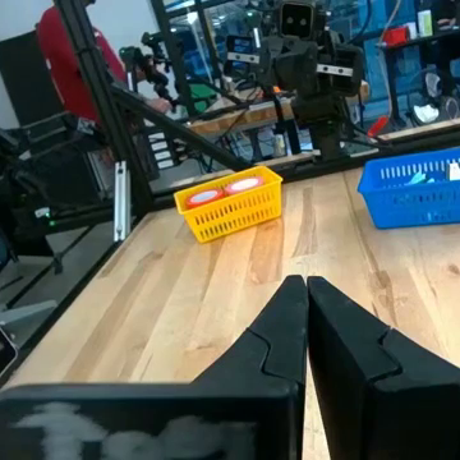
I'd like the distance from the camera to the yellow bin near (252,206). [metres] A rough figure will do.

0.60m.

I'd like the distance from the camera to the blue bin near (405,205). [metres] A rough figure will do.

0.47m.

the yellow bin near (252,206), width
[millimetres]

140mm.

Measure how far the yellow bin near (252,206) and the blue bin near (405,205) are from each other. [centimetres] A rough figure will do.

22cm.

